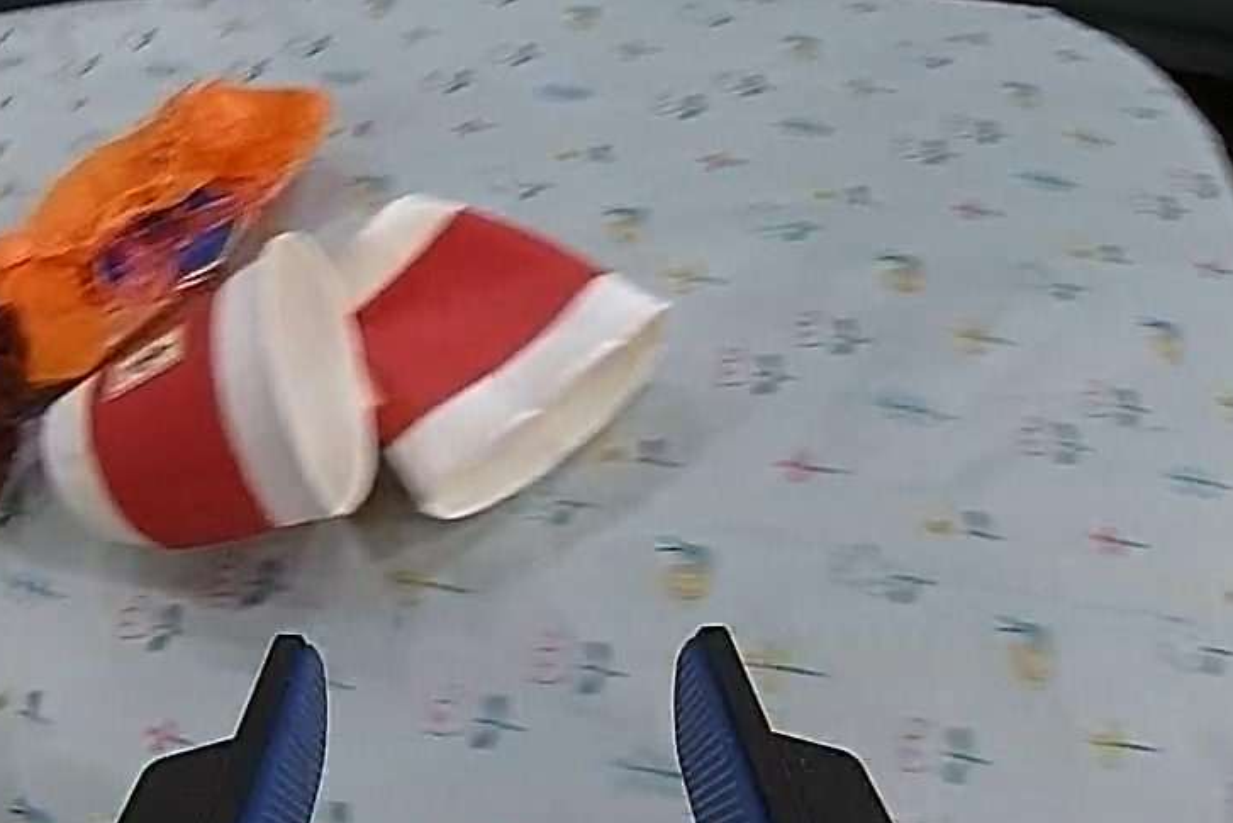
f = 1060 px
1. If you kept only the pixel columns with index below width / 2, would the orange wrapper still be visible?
yes
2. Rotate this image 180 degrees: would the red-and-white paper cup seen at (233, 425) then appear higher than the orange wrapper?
yes
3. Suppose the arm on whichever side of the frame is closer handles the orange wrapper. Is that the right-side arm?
no
